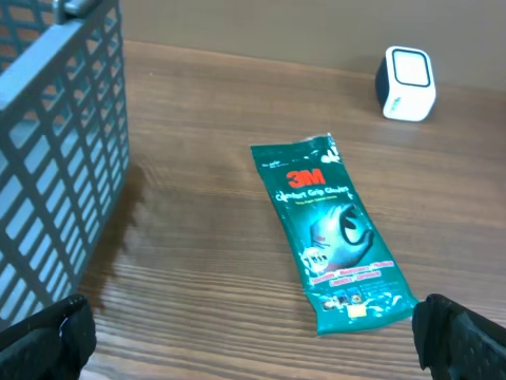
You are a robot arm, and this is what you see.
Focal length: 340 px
Distance from the claw tips to the teal pack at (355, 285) is estimated at 33 centimeters.
